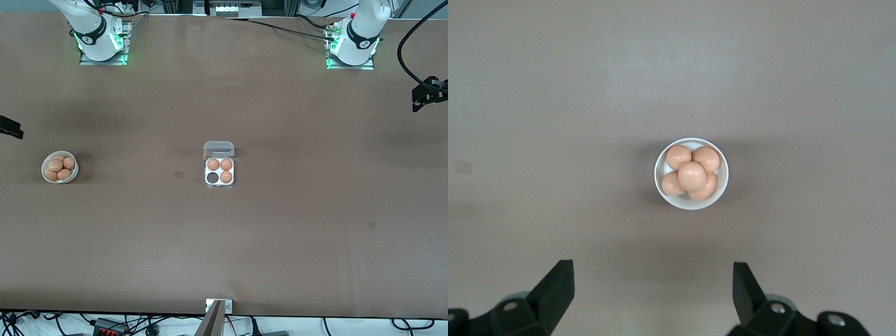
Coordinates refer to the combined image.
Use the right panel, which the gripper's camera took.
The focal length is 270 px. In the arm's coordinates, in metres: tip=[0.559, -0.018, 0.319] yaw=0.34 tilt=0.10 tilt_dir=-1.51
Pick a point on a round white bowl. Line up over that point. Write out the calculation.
Round white bowl: at (657, 175)
Going straight down, the gripper lands at: (670, 168)
Offset right in the picture: about -0.021 m
Offset up in the picture: about -0.013 m
Picture right, in the arm's axes = (cos(yaw), sin(yaw)) = (cos(0.34), sin(0.34)) = (0.943, 0.333)
Picture up, in the arm's axes = (-sin(yaw), cos(yaw)) = (-0.333, 0.943)
Move = offset right * picture right + offset up * picture up = -0.021 * (0.943, 0.333) + (-0.013) * (-0.333, 0.943) = (-0.015, -0.019) m
New position = tip + move = (0.559, -0.018) + (-0.015, -0.019) = (0.544, -0.037) m
Distance to move = sqrt((-0.015)^2 + (-0.019)^2) = 0.024 m
Lined up already (within 0.02 m)? 0.024 >= 0.02, so no
